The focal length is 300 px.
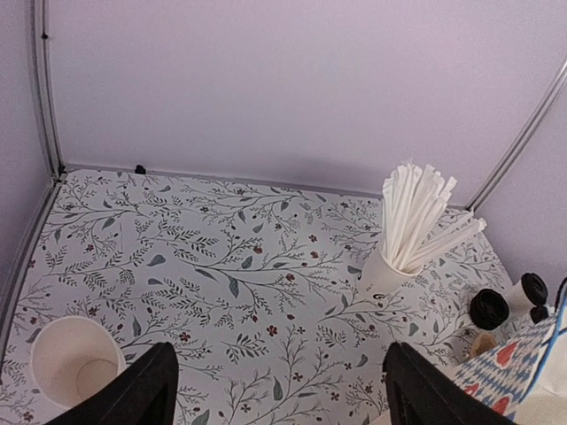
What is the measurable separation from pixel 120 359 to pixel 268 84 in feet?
1.578

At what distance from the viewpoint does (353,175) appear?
71.6 cm

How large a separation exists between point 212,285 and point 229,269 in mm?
43

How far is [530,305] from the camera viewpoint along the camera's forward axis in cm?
47.9

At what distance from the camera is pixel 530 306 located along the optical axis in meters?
0.480

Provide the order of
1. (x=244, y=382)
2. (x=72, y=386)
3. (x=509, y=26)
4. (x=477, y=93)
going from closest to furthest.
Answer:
(x=72, y=386)
(x=244, y=382)
(x=509, y=26)
(x=477, y=93)

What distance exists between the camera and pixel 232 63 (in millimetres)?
475

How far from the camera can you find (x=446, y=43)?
0.486 m

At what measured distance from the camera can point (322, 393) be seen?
0.367 metres

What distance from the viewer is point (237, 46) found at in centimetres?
45.4

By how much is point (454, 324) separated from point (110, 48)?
823 millimetres

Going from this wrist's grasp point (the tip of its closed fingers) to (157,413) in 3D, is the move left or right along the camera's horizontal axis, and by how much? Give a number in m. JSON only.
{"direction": "left", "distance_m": 0.040}

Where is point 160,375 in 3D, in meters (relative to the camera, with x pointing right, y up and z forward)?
(-0.037, -0.052, 0.079)

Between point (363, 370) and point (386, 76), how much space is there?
53.1cm

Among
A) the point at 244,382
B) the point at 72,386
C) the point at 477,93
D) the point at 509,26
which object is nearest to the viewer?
the point at 72,386

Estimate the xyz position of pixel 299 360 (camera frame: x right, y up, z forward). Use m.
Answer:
(0.027, -0.220, 0.397)

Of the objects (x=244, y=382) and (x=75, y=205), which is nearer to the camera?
(x=244, y=382)

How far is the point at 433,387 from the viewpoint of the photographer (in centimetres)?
6.1

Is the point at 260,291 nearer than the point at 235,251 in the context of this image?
Yes

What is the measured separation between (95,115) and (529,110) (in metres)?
1.083

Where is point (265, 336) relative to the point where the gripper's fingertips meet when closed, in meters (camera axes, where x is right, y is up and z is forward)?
(-0.023, -0.135, 0.317)

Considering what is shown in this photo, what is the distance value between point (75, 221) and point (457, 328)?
2.459 feet

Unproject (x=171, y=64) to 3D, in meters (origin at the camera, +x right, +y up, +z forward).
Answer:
(-0.187, 0.247, 0.454)

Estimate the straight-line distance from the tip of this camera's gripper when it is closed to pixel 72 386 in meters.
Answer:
0.309

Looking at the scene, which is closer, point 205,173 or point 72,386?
point 72,386

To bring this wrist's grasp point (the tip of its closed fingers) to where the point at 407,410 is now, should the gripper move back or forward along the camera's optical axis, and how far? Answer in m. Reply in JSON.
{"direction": "back", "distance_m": 0.019}

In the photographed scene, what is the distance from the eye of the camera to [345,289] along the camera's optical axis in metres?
0.511
